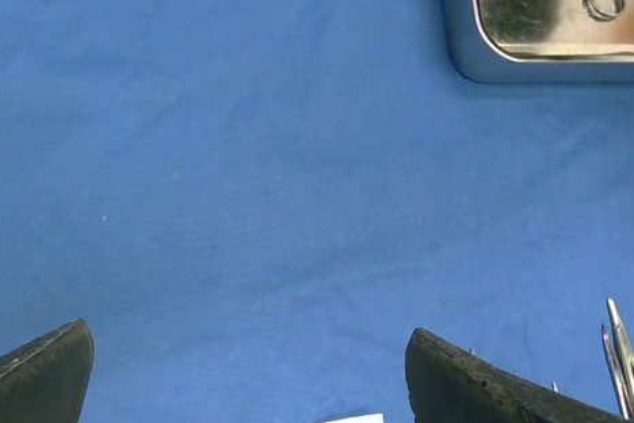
* **range to the shiny steel tray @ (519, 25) from gripper tips (m):** 0.369
* **fingertips → the blue cloth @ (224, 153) (m):** 0.207
